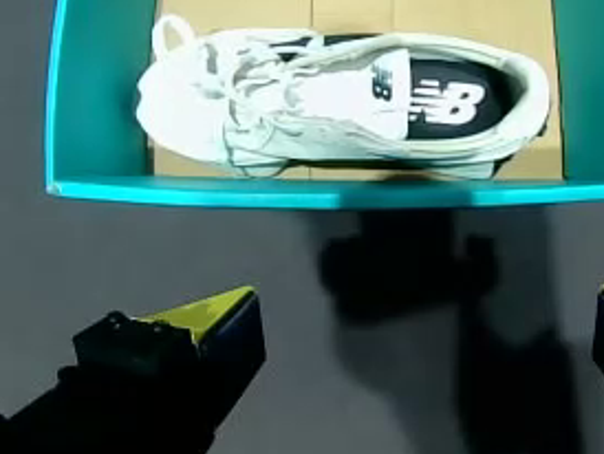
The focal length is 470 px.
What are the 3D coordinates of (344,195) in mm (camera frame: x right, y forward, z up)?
(21, 232, 16)

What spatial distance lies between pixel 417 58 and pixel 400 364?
24.9cm

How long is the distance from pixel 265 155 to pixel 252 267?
0.397 feet

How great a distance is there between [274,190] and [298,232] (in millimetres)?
136

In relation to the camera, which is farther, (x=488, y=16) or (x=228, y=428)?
(x=228, y=428)

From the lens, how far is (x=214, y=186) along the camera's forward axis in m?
0.271

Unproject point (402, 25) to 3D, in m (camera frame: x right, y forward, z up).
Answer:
(0.077, 0.345, 0.162)

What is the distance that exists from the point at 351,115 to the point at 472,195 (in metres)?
0.085

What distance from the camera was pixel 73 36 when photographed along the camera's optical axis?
261mm

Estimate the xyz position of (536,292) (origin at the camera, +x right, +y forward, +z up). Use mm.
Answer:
(194, 361, -62)

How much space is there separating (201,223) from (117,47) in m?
0.156

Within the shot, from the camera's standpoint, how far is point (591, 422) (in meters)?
0.368

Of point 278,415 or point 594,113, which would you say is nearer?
point 594,113

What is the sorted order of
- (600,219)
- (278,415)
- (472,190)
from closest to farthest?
(472,190), (600,219), (278,415)

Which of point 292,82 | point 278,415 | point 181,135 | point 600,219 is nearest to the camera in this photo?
point 292,82

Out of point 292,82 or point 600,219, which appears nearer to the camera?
point 292,82

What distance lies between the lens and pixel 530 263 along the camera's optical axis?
1.178 ft

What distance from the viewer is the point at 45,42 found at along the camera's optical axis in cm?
39.9

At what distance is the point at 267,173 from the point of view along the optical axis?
33.7cm

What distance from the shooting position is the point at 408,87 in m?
0.252

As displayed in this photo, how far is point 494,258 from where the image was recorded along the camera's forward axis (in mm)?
362

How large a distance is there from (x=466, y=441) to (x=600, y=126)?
302 mm

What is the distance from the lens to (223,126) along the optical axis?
0.967 ft
